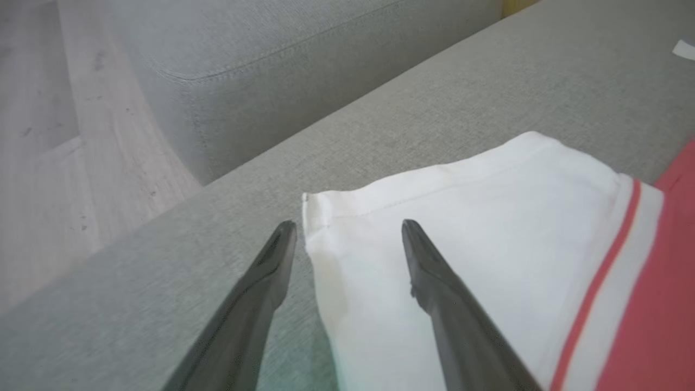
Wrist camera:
Which is nearer to the camera, would you say: point <216, 83> or point <390, 125>?
Answer: point <390, 125>
So how far is point <206, 299> from point <118, 325>? A rough figure will do.
Answer: 44 mm
how far is it point <390, 125> to point <450, 151>
A rough figure will do.
Answer: 43 mm
Which is farther away in this picture, point <394, 29> or point <147, 273>?
Answer: point <394, 29>
What's the distance from my viewpoint to point <118, 325>? A rough figure will do.
Answer: 117 mm
Can you tell how far point <206, 299> is from the camera? A rough figure will do.
Answer: 117 mm
